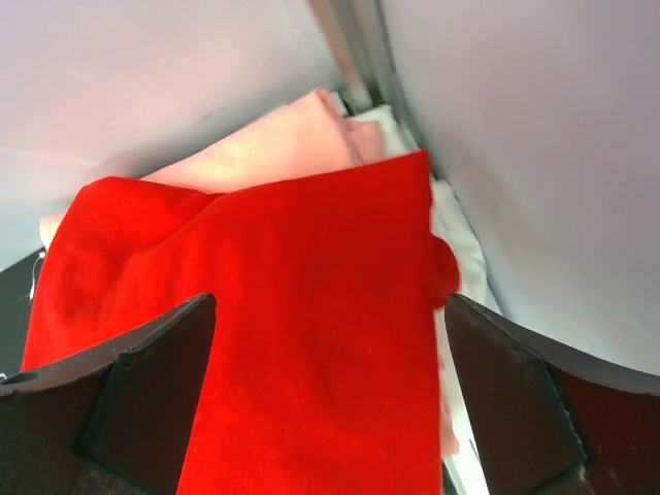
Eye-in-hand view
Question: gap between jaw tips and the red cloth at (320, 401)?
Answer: Around 6 centimetres.

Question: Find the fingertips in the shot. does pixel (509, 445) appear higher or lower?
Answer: Lower.

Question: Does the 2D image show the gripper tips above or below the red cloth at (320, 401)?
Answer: Above.

